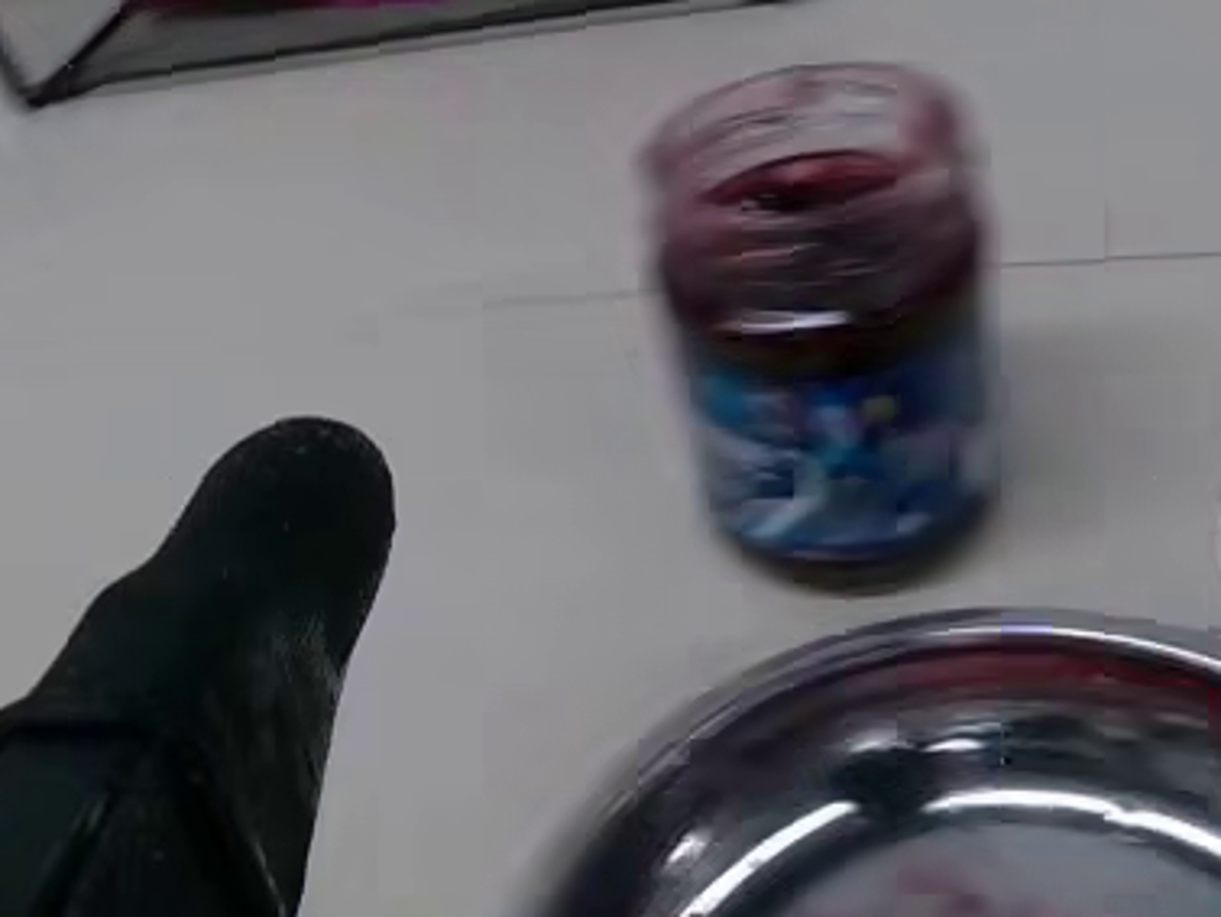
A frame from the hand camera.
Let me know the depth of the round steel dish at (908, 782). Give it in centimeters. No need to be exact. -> 20 centimeters
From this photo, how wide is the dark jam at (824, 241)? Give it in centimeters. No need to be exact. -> 5 centimeters
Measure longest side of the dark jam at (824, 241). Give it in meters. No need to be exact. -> 0.09 meters
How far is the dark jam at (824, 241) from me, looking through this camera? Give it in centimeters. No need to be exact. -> 20 centimeters
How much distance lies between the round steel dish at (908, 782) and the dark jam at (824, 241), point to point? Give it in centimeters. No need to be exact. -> 9 centimeters
